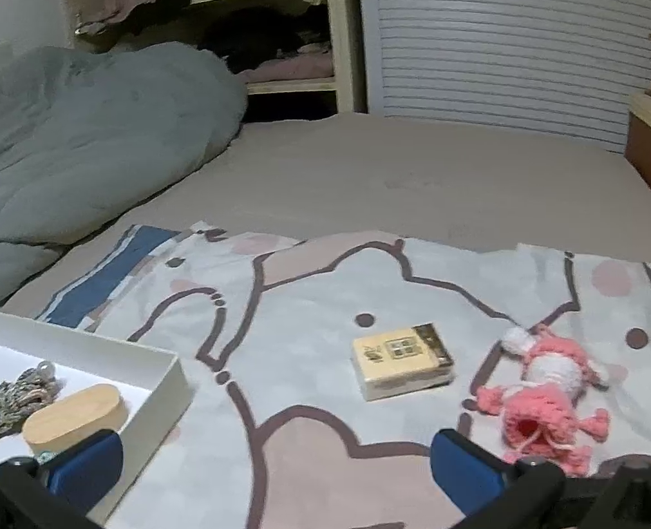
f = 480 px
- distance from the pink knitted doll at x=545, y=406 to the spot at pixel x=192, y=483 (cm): 24.6
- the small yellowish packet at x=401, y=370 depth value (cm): 35.5
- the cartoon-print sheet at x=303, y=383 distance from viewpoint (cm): 37.8
